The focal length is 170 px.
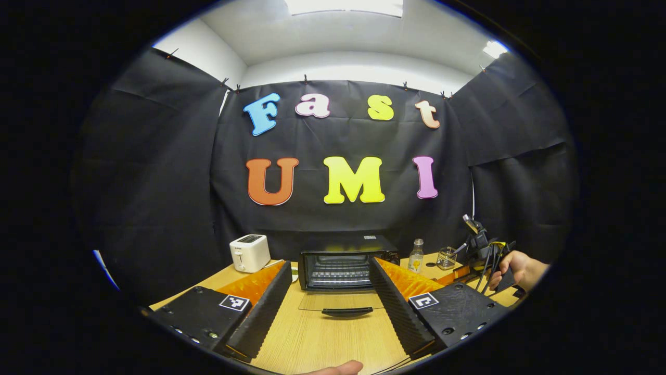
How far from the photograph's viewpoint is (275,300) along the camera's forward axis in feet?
0.293

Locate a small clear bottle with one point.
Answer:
(416,255)

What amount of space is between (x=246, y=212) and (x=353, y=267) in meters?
0.653

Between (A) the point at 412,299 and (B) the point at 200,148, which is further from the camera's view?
(B) the point at 200,148

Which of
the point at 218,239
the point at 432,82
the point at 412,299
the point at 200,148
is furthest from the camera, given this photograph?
the point at 432,82

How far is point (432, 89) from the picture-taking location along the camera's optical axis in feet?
3.486

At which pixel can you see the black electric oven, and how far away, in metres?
(347,266), 0.622 metres

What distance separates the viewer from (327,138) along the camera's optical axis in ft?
3.096

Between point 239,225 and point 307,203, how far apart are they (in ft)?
1.414

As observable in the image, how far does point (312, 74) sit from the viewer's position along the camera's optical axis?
1007 millimetres

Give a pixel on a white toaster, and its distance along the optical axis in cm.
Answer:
(251, 252), 57.4 cm

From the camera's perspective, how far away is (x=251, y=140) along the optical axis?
2.955ft

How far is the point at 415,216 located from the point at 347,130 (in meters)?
0.712

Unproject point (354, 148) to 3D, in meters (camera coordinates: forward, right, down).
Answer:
(0.954, 0.137, -0.284)

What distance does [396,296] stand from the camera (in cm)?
7.5

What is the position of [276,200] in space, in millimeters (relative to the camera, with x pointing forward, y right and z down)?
(871, -301, 62)

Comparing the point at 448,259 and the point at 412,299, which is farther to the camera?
the point at 448,259

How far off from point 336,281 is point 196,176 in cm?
87.1

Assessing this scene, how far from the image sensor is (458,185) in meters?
0.849

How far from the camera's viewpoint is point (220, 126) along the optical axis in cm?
83.3
